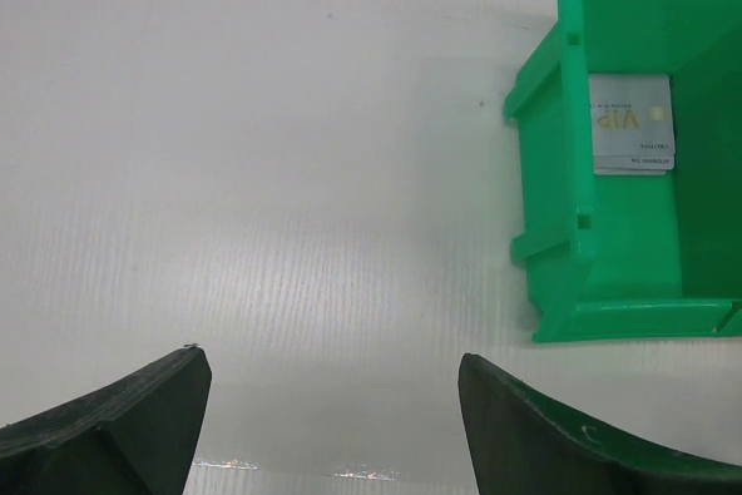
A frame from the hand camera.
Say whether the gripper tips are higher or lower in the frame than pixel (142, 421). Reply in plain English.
In the frame, the gripper tips appear higher than pixel (142, 421).
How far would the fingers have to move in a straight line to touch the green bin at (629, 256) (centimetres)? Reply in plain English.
Straight-line range from the fingertips to the green bin: 24 centimetres.
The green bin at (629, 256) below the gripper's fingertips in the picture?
No.
